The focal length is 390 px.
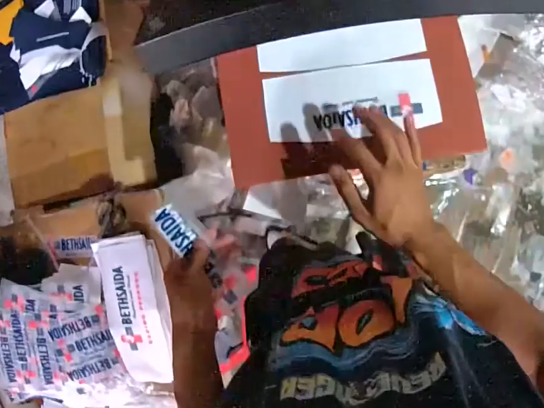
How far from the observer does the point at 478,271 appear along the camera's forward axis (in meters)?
0.394

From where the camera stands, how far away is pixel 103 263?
69.2 cm

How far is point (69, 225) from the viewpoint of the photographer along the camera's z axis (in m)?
0.742

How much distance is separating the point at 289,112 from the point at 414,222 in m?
0.247

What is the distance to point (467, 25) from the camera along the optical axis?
1.361 meters

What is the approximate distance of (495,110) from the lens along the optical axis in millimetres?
1247

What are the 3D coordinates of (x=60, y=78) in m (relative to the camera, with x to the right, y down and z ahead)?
(-0.542, -0.324, 0.845)

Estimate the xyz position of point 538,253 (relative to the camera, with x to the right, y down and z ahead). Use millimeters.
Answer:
(1027, 176, 1241)

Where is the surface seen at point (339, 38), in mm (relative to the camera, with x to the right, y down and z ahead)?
(97, -255, 549)

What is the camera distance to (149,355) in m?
0.650

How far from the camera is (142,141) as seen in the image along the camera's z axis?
49.89 inches

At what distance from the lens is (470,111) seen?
1.723 feet

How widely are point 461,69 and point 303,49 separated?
245mm

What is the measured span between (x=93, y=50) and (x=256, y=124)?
0.554m

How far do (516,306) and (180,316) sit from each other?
0.402 meters

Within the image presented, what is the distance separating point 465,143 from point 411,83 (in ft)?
0.403

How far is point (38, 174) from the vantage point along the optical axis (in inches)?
36.73
